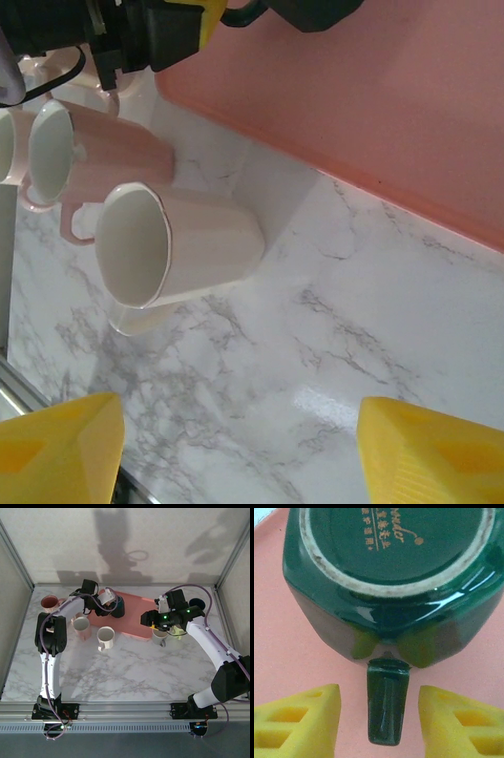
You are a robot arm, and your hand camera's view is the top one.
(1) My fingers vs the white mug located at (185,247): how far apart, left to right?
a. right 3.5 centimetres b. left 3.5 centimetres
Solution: b.
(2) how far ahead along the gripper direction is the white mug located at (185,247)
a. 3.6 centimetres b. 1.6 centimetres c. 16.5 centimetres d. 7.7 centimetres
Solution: c.
